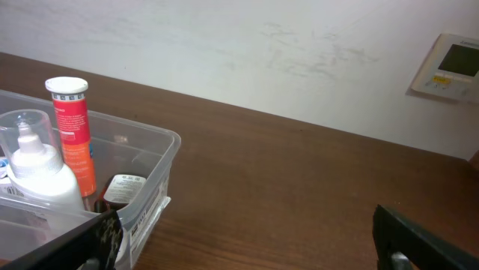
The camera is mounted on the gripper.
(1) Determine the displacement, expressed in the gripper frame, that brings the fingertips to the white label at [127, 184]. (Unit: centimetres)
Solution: left: 12.1 cm, down: 8.9 cm, forward: 14.6 cm
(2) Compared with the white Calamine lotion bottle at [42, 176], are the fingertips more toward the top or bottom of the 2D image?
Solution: bottom
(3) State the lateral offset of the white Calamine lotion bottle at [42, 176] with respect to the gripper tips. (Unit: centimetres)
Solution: left: 14.1 cm
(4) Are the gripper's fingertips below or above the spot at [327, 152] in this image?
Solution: below
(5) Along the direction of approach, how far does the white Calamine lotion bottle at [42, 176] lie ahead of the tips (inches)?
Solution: about 2.8 in
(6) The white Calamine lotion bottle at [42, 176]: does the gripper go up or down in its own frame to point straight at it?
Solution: down
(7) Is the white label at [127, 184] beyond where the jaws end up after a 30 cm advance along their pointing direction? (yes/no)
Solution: no
